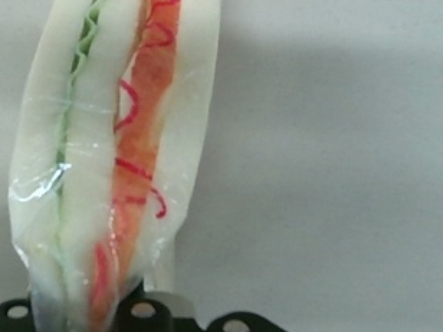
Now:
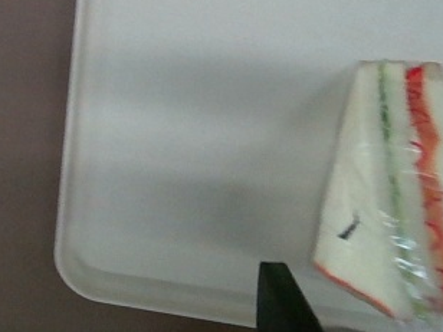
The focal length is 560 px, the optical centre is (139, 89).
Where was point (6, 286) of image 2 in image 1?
out of view
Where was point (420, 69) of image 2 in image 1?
out of view
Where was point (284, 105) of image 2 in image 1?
out of view
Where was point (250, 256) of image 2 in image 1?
out of view
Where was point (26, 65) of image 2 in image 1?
out of view
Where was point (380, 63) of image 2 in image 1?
out of view
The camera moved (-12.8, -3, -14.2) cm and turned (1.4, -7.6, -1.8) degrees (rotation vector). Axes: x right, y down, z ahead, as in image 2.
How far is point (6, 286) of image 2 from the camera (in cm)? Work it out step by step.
Same point in image 1: out of view, so can't triangulate
Estimated depth ≈ 41.0 cm
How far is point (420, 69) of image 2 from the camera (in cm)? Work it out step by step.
Same point in image 1: out of view, so can't triangulate
Estimated depth ≈ 32.9 cm
